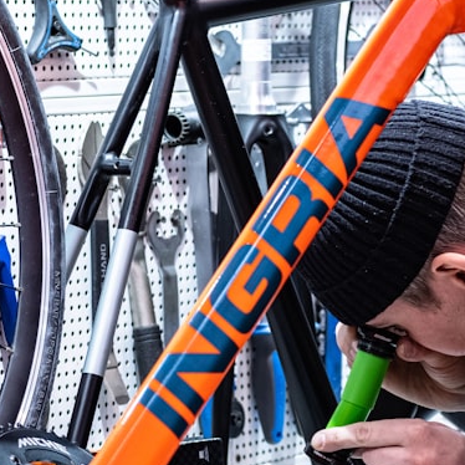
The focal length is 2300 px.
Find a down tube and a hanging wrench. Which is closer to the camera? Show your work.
Down tube: pixel (236, 296), depth: about 196.9 cm
Hanging wrench: pixel (167, 269), depth: about 259.2 cm
Comparison: 196.9 < 259.2
Closer to the camera: down tube
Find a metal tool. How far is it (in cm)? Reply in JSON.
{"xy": [102, 253], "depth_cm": 248.4}
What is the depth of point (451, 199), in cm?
198.7
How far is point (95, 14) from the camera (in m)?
2.522
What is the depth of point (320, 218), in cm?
198.2
